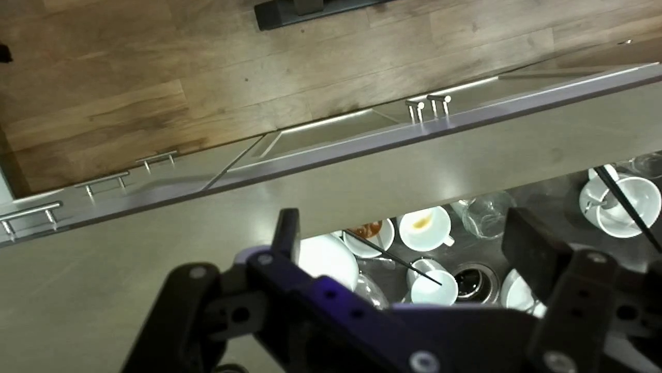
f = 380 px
Q1. Give me the range from the camera to point [92, 306].
(a) 85.4 in (b) 46.1 in (c) 158.0 in (d) 24.9 in
A1. (d)

Q2. What distance is there between point [92, 306] and point [395, 184]?
(a) 21.2 in (b) 29.8 in
A2. (a)

Q3. Compared with point [273, 168], is point [576, 259] farther from the camera?
(a) No (b) Yes
A3. (a)

Q4. Where along the depth axis is point [395, 184], counting from the camera?
(a) 23.5 in (b) 4.9 in (c) 10.7 in (d) 51.6 in
A4. (a)

Q5. What's the distance to point [104, 142] from the camera position?
(a) 259.7 in (b) 131.0 in (c) 33.4 in (d) 66.1 in
A5. (d)

Q6. How far does the camera sit from point [321, 235]?
(a) 53.2 in (b) 12.4 in (c) 6.0 in (d) 25.7 in
A6. (d)

Q7. How far back from the lens is point [170, 230]?
(a) 36.2 in (b) 23.7 in
A7. (b)

